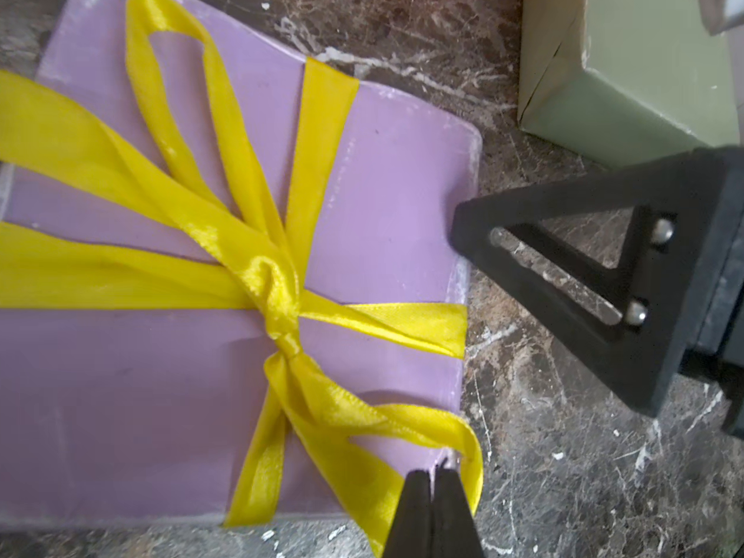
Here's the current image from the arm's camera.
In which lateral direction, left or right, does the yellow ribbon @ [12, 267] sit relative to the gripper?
left
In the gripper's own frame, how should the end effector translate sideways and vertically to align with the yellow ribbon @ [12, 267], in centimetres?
left by 9.0 cm, up by 5.0 cm
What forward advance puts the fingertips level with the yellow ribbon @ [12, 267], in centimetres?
approximately 1.4 cm
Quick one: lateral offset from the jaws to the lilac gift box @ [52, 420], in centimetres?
left by 8.0 cm
